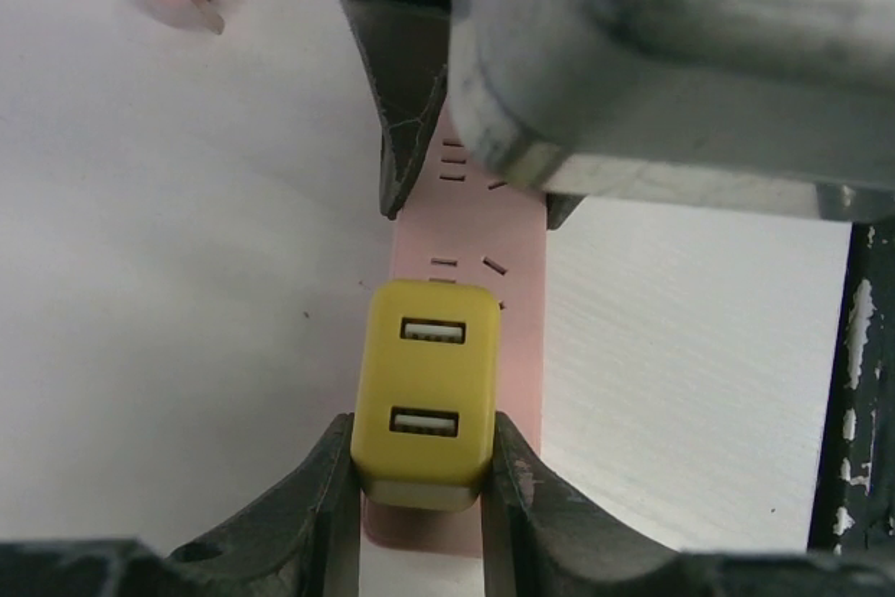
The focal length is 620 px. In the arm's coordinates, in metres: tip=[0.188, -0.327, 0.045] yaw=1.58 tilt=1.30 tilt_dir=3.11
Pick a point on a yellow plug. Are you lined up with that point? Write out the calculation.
Yellow plug: pixel (425, 400)
Spot straight below the gripper: (426, 425)
Error right in the image ~ -0.004 m
Error up in the image ~ -0.006 m (as if seen from straight overhead; perspective puts the point's pixel above the landing spot)
Image right, in the arm's axes = (cos(yaw), sin(yaw)) = (cos(1.58), sin(1.58)) = (-0.009, 1.000)
Image up, in the arm's axes = (-sin(yaw), cos(yaw)) = (-1.000, -0.009)
Move = error right * image right + error up * image up = -0.004 * (-0.009, 1.000) + (-0.006) * (-1.000, -0.009) = (0.006, -0.004) m
New position = tip + move = (0.188, -0.327) + (0.006, -0.004) = (0.194, -0.331) m
Distance to move = sqrt(0.006**2 + (-0.004)**2) = 0.007 m
Lined up (within 0.02 m)? 0.007 < 0.02, so yes
